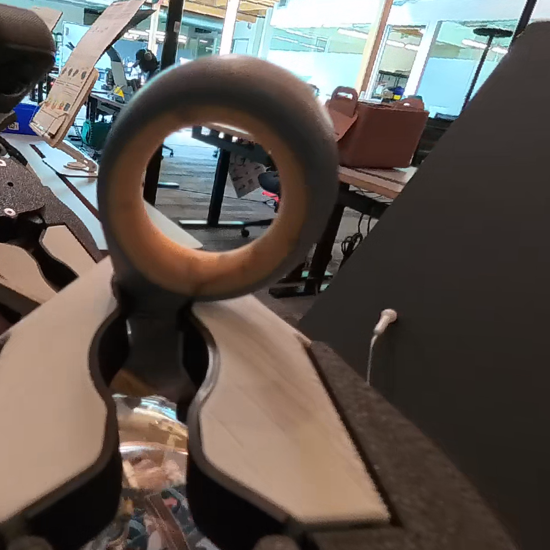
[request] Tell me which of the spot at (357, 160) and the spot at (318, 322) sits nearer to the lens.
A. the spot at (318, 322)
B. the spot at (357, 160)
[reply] A. the spot at (318, 322)
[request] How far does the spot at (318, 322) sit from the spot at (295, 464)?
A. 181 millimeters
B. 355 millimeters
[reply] B. 355 millimeters
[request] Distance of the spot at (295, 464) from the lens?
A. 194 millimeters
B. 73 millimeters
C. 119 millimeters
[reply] B. 73 millimeters
